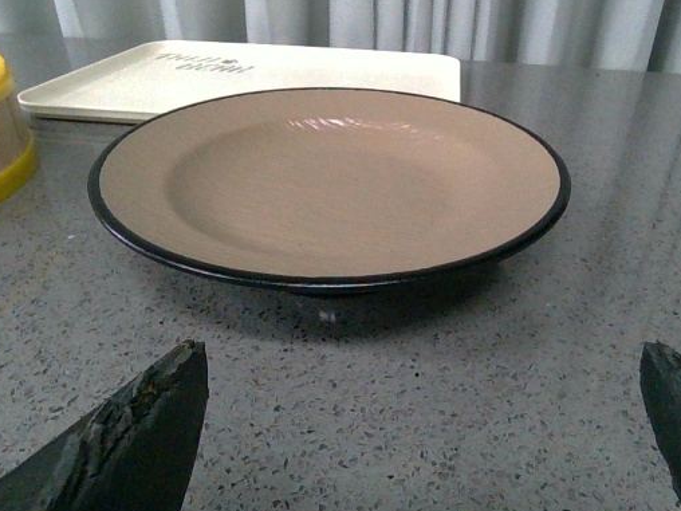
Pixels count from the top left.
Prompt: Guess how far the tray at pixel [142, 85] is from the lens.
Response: Maybe 21.5 inches.

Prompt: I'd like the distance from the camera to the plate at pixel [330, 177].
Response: Maybe 12.0 inches.

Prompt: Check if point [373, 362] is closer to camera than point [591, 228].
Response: yep

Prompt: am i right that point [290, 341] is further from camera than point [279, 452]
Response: yep

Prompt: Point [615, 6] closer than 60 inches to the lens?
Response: yep

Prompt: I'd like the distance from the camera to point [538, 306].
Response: Close to 9.2 inches.

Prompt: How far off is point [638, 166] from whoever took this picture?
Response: That's 14.7 inches.

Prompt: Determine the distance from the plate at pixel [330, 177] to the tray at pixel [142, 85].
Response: It's about 13.3 inches.

